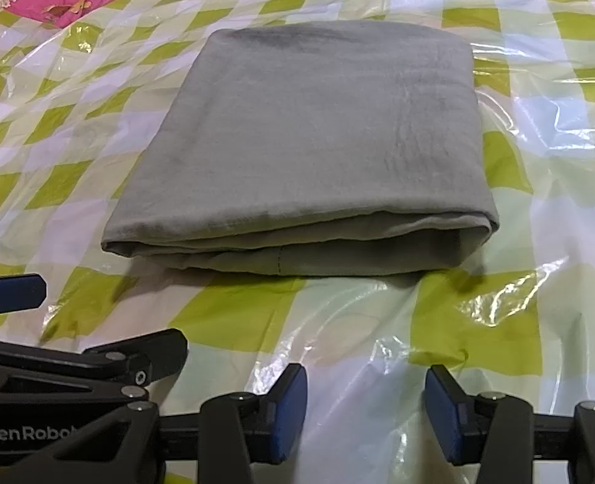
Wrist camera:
Of the spot at 198,339 and the spot at 425,20, the one farther from the camera is the spot at 425,20.
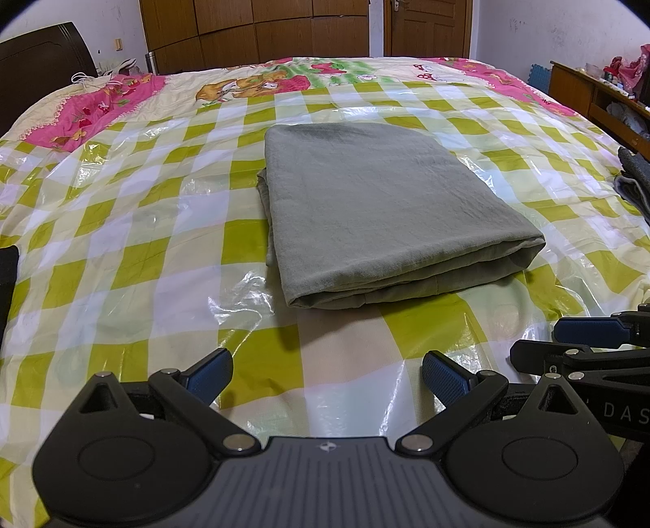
Of the spot at 276,297 and the spot at 204,155, the one farther from the camera is the spot at 204,155.
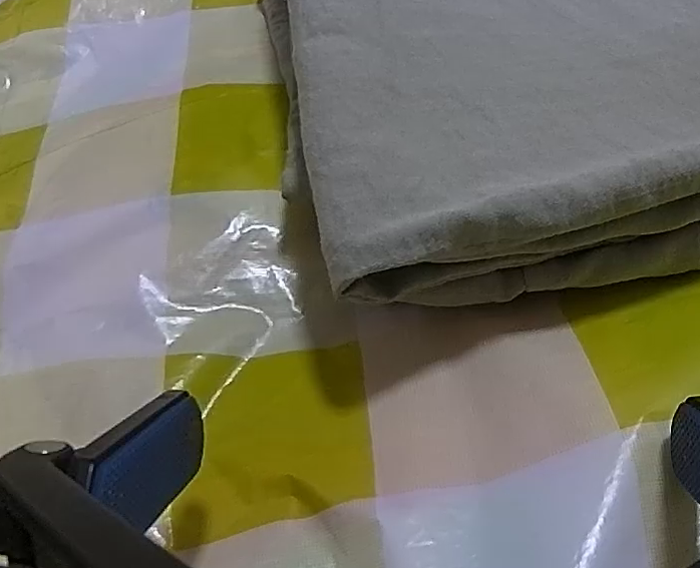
Of the spot at 335,556 and the spot at 145,142, the one farther from the camera is the spot at 145,142.
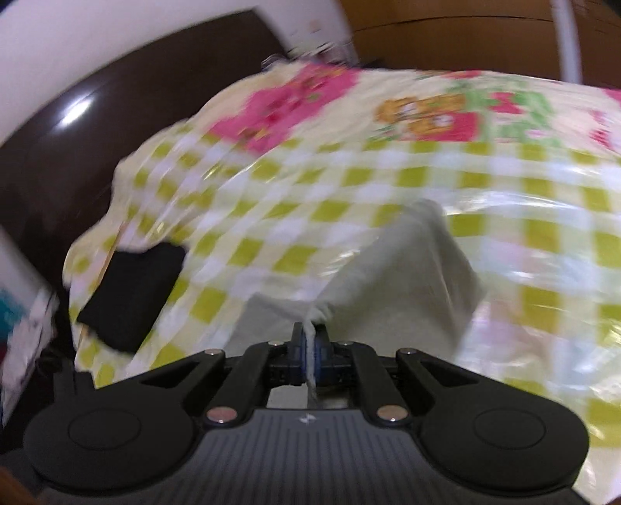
Of the spot at 213,278 and the spot at 98,267, the one farther from the camera is the spot at 98,267.
